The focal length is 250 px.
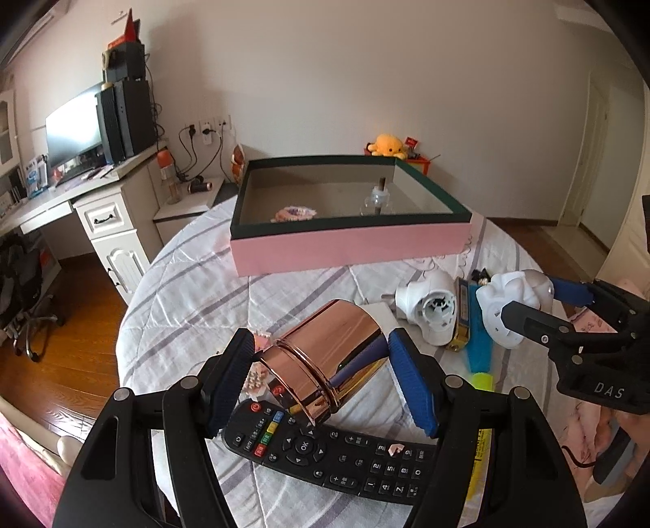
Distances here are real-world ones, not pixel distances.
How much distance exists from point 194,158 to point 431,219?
1285mm

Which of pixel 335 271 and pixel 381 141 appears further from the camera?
pixel 381 141

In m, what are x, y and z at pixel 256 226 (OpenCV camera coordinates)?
(-0.058, -0.038, 0.227)

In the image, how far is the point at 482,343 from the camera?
6.87 inches

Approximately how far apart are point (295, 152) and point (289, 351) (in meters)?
1.313

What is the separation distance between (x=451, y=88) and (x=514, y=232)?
4.664 ft

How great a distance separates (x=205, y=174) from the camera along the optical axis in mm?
1198

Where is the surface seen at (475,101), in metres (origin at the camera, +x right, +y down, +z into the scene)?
(1.029, -1.081, 1.123)

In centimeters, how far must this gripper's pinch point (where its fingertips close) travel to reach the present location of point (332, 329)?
2.6

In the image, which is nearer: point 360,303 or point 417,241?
point 360,303

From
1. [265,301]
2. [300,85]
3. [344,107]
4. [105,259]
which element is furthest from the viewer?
[344,107]

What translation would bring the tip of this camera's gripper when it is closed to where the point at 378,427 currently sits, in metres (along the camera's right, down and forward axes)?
(0.040, 0.073, 0.009)

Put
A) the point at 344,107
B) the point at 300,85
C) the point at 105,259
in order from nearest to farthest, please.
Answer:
the point at 105,259 < the point at 300,85 < the point at 344,107

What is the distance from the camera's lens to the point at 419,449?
11.4 centimetres

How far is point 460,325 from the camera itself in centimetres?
18.7

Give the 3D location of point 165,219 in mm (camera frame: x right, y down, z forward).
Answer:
(-680, -213, 949)

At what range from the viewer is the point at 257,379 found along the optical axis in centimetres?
14.8

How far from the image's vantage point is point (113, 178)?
0.634 m

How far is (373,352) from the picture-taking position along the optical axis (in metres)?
0.106

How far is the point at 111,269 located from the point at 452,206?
1278 millimetres

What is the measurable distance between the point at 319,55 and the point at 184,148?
0.846 meters

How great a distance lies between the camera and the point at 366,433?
0.136m

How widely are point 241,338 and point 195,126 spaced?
1.338 m

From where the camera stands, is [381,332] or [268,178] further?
[268,178]

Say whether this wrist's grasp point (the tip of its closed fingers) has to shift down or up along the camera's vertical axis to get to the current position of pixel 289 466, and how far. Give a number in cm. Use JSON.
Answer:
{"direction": "down", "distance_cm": 8.0}

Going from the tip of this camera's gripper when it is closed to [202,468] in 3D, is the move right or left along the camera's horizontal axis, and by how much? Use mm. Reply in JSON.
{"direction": "left", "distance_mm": 27}

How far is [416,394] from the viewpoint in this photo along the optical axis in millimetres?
76
